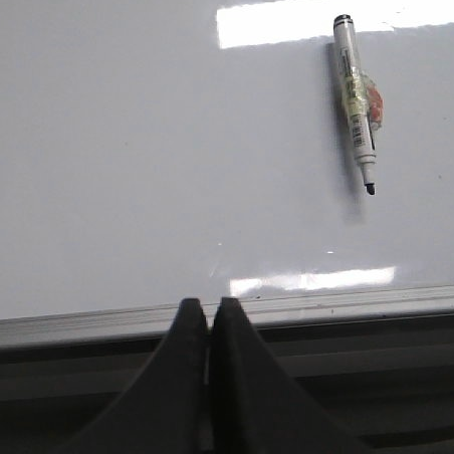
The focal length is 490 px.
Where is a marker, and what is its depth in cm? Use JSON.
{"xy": [351, 72], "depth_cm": 35.2}
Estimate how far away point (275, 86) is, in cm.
37.4
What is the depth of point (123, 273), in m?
0.34
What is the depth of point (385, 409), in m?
0.40
